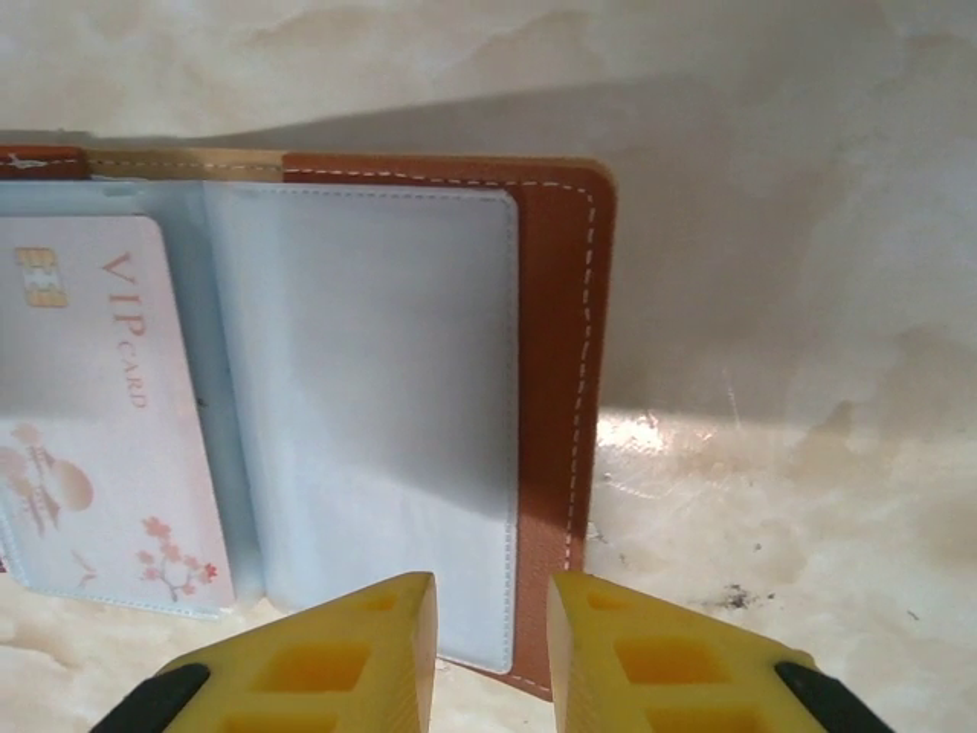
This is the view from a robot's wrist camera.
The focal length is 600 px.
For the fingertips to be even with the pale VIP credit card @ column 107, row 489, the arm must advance 4 cm.
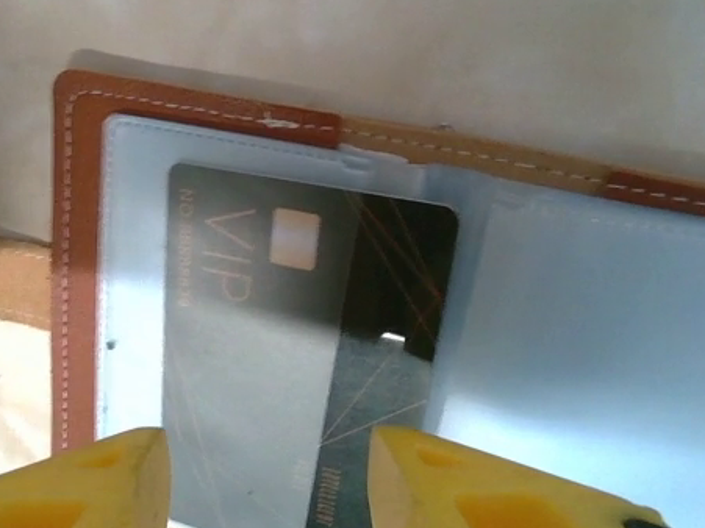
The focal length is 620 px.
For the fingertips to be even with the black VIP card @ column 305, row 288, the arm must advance 3 cm.
